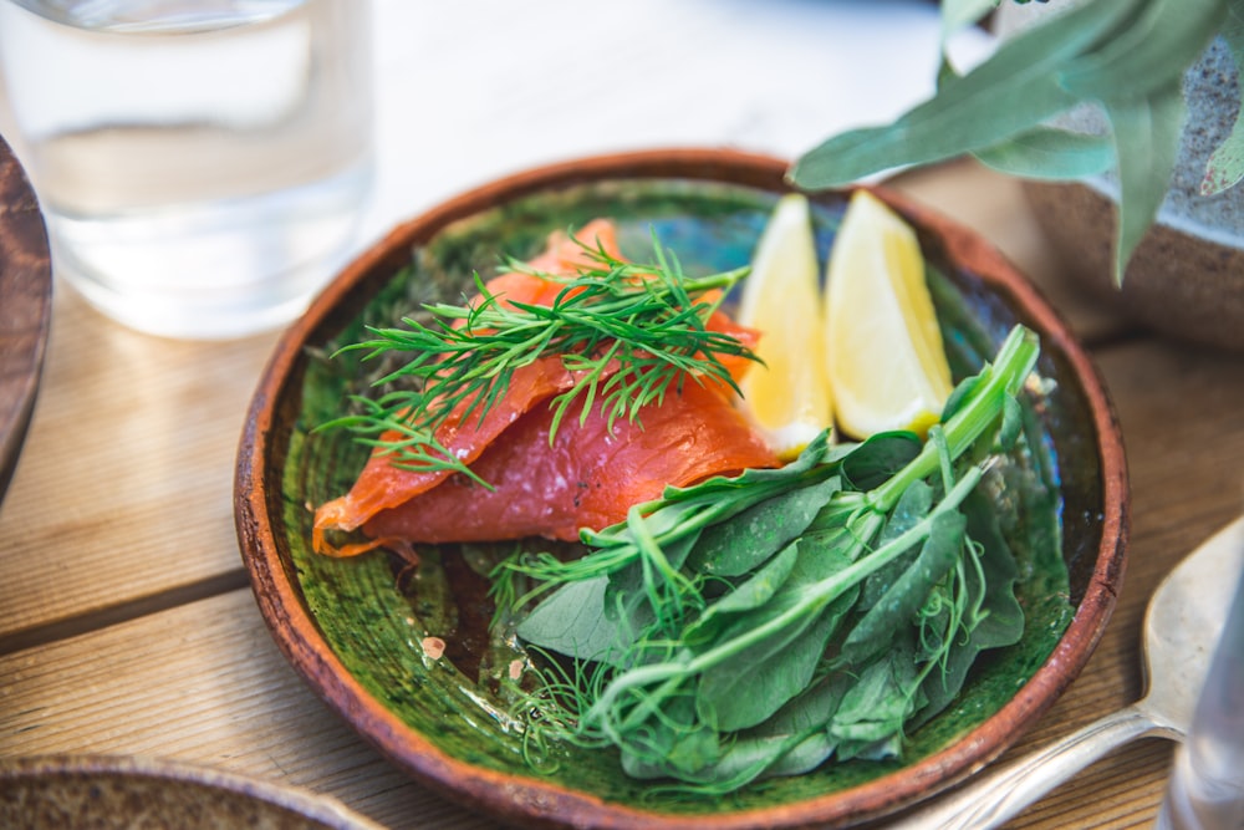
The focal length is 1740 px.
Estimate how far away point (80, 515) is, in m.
0.36
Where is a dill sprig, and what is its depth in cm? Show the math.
Location: (579, 326)
Edges: (321, 427), (747, 270)
Size in the image = √((747 - 321)² + (427 - 270)²) = 454 px
Actual size ≈ 8.6 cm
Depth = focal length · actual size / size in the image = 1740 · 8.6 / 454 = 33.0 cm
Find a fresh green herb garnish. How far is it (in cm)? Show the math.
Location: (785, 604)
Edges: (528, 723), (994, 503)
Size in the image = √((994 - 528)² + (723 - 503)²) = 515 px
Actual size ≈ 8.9 cm
Depth = focal length · actual size / size in the image = 1740 · 8.9 / 515 = 30.1 cm
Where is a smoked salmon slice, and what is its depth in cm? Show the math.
Location: (514, 418)
Edges: (316, 526), (756, 336)
Size in the image = √((756 - 316)² + (526 - 336)²) = 479 px
Actual size ≈ 9.1 cm
Depth = focal length · actual size / size in the image = 1740 · 9.1 / 479 = 33.1 cm
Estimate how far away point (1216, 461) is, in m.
0.37
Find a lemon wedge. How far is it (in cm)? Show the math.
Location: (788, 331)
Edges: (785, 197), (788, 458)
Size in the image = √((788 - 785)² + (458 - 197)²) = 261 px
Actual size ≈ 5.5 cm
Depth = focal length · actual size / size in the image = 1740 · 5.5 / 261 = 36.7 cm
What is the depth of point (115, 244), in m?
0.39
